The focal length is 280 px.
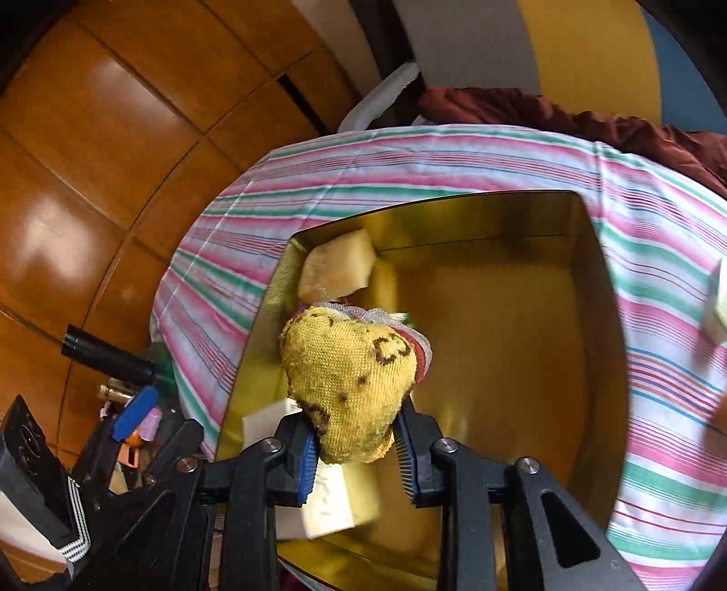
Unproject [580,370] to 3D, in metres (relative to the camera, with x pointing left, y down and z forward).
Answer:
(-0.150, 0.036, 0.141)

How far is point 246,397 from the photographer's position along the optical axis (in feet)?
0.75

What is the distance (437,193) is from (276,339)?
228 millimetres

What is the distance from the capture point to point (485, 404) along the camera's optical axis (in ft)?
0.55

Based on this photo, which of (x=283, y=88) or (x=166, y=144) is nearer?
(x=166, y=144)

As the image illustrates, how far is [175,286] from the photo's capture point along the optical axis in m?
0.56

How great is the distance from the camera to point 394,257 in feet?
0.86

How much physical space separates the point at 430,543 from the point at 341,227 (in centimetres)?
27.3

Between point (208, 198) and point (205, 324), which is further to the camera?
point (208, 198)

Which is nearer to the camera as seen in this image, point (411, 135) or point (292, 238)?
point (292, 238)

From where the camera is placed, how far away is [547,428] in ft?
0.46

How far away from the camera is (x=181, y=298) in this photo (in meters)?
0.50

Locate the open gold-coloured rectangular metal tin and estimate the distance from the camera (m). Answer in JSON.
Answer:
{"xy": [595, 282], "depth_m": 0.127}

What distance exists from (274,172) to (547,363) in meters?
0.61

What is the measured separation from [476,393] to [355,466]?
10.5 centimetres

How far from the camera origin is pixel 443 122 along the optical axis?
1.143 feet

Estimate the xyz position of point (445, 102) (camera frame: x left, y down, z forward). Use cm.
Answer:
(-14.3, -35.1, 33.8)

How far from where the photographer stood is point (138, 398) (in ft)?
0.56
